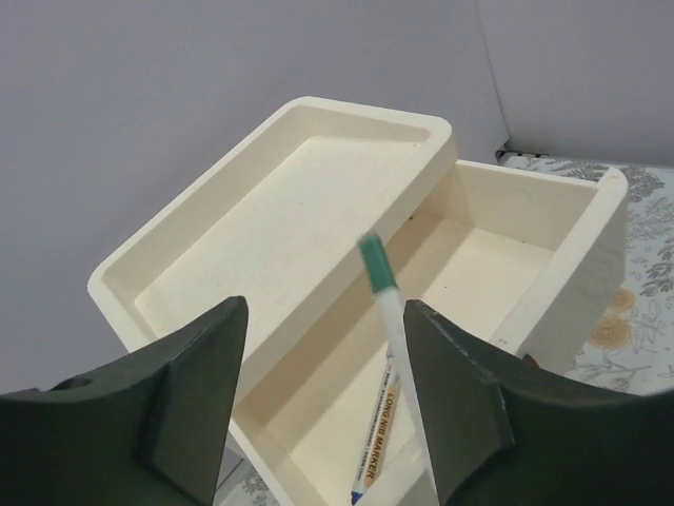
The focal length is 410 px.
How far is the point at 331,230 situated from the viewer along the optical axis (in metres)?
0.300

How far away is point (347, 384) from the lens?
0.291 meters

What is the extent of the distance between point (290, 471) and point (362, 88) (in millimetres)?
416

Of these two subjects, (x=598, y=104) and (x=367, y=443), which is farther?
(x=598, y=104)

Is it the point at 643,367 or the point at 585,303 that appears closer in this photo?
the point at 585,303

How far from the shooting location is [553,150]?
636 mm

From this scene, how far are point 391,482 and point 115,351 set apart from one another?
31.5 centimetres

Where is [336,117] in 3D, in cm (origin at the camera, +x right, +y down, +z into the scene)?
(0.7, -12.8, 38.1)

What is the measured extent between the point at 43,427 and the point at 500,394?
0.220 feet

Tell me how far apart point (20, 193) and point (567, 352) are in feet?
1.302

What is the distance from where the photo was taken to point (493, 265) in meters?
0.308

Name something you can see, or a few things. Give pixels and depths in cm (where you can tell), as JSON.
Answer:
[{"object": "green cap", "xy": [378, 265]}, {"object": "pulled-out drawer", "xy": [506, 264], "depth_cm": 30.3}]

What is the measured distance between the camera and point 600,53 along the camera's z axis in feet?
1.631

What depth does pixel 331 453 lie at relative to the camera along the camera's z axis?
27.0cm

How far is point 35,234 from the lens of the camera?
1.070 ft

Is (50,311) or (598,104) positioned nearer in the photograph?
(50,311)

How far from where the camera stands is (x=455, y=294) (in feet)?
1.006

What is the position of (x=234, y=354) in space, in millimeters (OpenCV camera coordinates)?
(-31, 32, 134)
